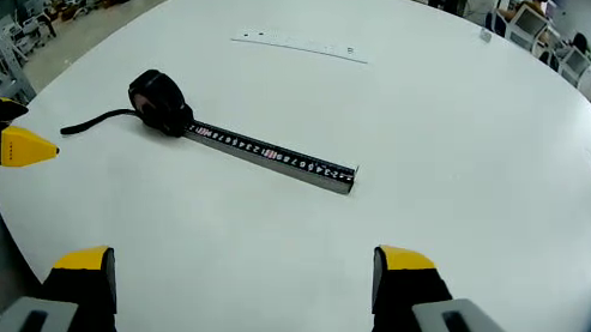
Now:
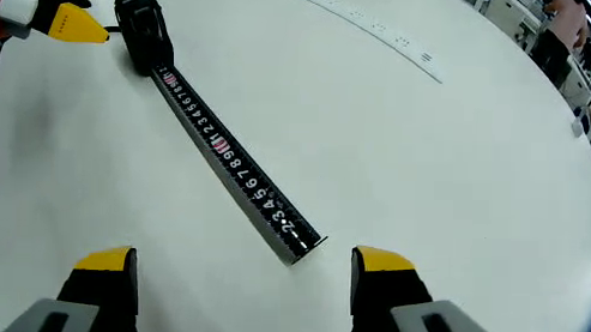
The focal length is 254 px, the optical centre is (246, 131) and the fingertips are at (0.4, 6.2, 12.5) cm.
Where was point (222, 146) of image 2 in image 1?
[272, 154]
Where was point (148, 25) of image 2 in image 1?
[166, 101]
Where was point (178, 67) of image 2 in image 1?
[199, 123]
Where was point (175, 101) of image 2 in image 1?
[220, 143]
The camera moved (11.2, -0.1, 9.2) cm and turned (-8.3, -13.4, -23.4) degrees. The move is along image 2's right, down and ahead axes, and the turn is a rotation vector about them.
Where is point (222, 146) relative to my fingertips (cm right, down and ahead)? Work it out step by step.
Same point in image 1: (272, 154)
Lens distortion: small
Without the rotation = (272, 154) rotated by (8.3, 13.4, 23.4) degrees = (328, 139)
Shift in x = 328 - 222 = 106 px
Pixels from centre = 328 - 246 = 82 px
Depth = (focal length · move right - pixels from centre · move ahead) / shift = (254 · 11.2 - 82 · 9.2) / 106 = (2844.8 - 754.4) / 106 = 2090.4 / 106 = 19.7 cm
Right of the camera = (x - centre x) · depth / focal length = (222 - 246) · 19.7 / 254 = -1.9 cm
Down from the camera = (y - centre y) · depth / focal length = (146 - 131) · 19.7 / 254 = 1.2 cm
Offset = (right, down, depth) - fingertips = (-1.9, 1.2, 19.7) - (0.4, 6.2, 12.5) = (-2.3, -5.0, 7.2) cm
Between the fingers? no
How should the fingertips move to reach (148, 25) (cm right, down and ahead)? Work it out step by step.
Same point in image 1: (166, 101)
Lens distortion: too large to triangulate
Depth by eye ≈ 22.7 cm
Right of the camera ≈ -10.0 cm
Down from the camera ≈ -10.7 cm
Offset = (right, down, depth) - fingertips = (-10.0, -10.7, 22.7) - (0.4, 6.2, 12.5) = (-10.4, -16.9, 10.2) cm
Between the fingers? no
